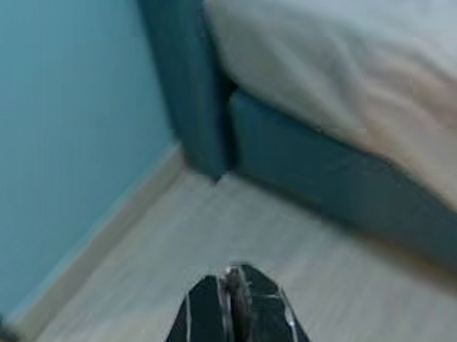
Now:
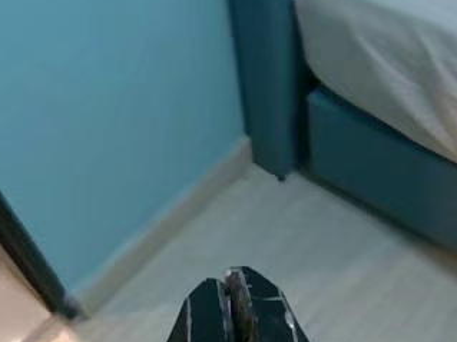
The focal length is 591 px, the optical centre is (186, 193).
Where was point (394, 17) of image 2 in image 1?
[301, 18]
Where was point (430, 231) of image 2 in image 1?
[360, 221]
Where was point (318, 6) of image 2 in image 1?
[228, 9]
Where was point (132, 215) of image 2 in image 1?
[65, 234]
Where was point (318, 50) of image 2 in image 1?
[234, 54]
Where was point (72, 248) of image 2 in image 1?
[4, 274]
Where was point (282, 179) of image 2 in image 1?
[216, 182]
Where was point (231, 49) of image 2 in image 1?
[149, 58]
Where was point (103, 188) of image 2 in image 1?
[31, 210]
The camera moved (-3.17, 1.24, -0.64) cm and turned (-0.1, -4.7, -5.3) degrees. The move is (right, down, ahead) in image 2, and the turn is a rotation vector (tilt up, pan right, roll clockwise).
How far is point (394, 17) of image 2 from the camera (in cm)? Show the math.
Match in image 1: (301, 18)
Lens distortion: small
With the camera's turn undone = (301, 18) rotated by (0.1, 4.7, 5.3) degrees = (368, 27)
Shift in x = 368 - 394 = -26 px
Pixels from centre = 368 - 186 = 182 px
Depth = (focal length * move right - pixels from centre * move ahead) / shift = (591 * (-3.17) - 182 * (-0.64)) / (-26) = (-1873.47 - (-116.48)) / (-26) = -1756.99 / (-26) = 67.6 cm
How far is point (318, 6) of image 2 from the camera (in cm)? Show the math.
Match in image 1: (228, 9)
Lens distortion: small
With the camera's turn undone = (228, 9) rotated by (0.1, 4.7, 5.3) degrees = (294, 13)
Shift in x = 294 - 318 = -24 px
Pixels from centre = 294 - 186 = 108 px
Depth = (focal length * move right - pixels from centre * move ahead) / shift = (591 * (-3.17) - 108 * (-0.64)) / (-24) = (-1873.47 - (-69.12)) / (-24) = -1804.35 / (-24) = 75.2 cm
